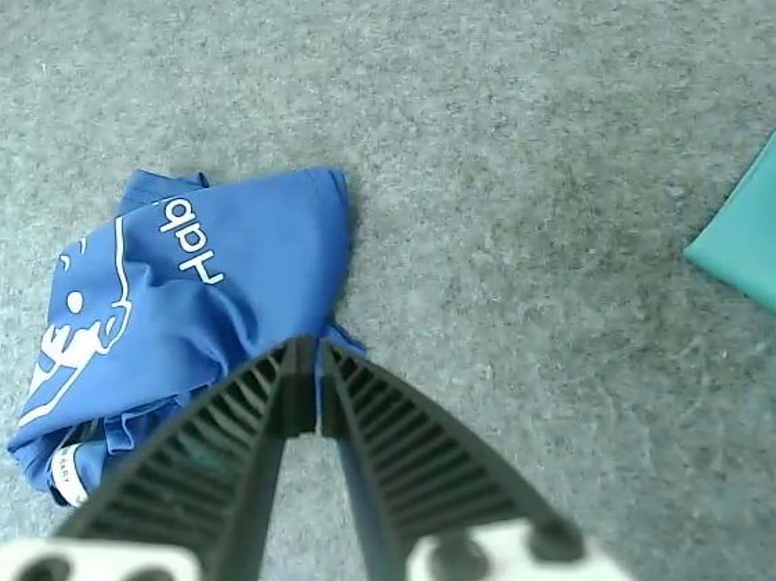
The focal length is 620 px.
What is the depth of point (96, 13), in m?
0.429
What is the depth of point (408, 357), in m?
0.322
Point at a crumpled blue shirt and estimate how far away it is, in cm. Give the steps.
Location: (194, 284)
Edges: (32, 379), (349, 208)
Size in pixels = √((349 - 32)² + (379 - 208)²) = 360 px
Actual size ≈ 19.1 cm
Depth = focal length · actual size / size in pixels = 620 · 19.1 / 360 = 32.9 cm
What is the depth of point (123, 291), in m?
0.319
